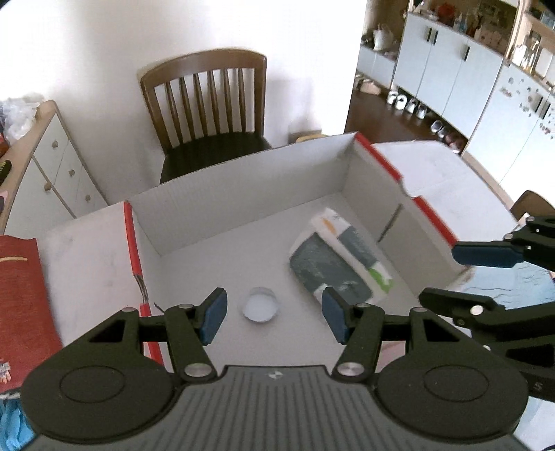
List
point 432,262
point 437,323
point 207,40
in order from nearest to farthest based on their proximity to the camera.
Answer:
1. point 437,323
2. point 432,262
3. point 207,40

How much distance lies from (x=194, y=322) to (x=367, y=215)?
0.953 feet

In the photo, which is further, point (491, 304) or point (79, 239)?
point (79, 239)

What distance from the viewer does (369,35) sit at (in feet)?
6.945

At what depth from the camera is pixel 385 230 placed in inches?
12.01

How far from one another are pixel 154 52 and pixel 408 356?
99.9 centimetres

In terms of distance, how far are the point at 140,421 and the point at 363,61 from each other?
3.124 m

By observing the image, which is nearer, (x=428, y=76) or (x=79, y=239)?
(x=79, y=239)

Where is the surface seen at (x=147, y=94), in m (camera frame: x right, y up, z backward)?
(-0.441, 0.474, -0.733)

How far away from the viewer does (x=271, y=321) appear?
0.269 meters

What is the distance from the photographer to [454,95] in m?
1.519

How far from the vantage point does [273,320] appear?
0.270m

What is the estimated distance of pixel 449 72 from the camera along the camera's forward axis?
1454 mm

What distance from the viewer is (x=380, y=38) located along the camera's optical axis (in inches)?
78.45

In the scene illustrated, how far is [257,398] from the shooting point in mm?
49

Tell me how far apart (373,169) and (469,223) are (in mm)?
240

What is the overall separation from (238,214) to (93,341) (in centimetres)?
25.7

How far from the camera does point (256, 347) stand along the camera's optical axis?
9.93 inches

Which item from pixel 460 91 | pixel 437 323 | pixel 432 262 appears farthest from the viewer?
pixel 460 91

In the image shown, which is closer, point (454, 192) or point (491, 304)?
point (491, 304)

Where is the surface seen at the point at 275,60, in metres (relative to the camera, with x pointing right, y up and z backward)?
(0.005, 0.688, -0.883)

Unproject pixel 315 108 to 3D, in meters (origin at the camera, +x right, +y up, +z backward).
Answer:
(0.199, 0.602, -1.160)

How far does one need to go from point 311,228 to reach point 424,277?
144 mm
